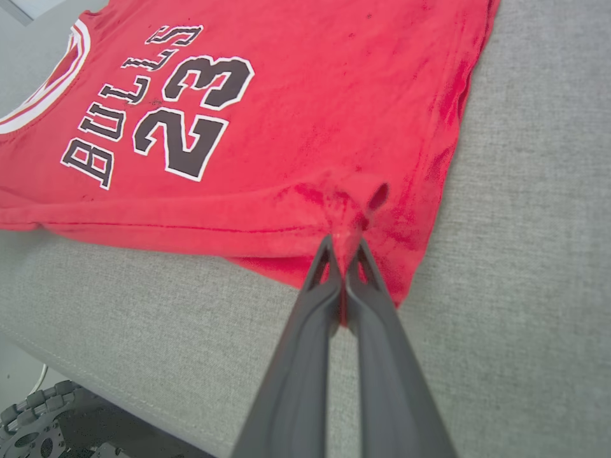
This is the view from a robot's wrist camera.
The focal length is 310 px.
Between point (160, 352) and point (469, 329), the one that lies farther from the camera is point (160, 352).
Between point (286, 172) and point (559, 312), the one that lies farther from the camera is point (286, 172).
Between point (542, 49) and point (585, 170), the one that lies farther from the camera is point (542, 49).
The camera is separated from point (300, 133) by 7.4 in.
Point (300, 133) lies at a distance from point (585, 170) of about 5.7 in.
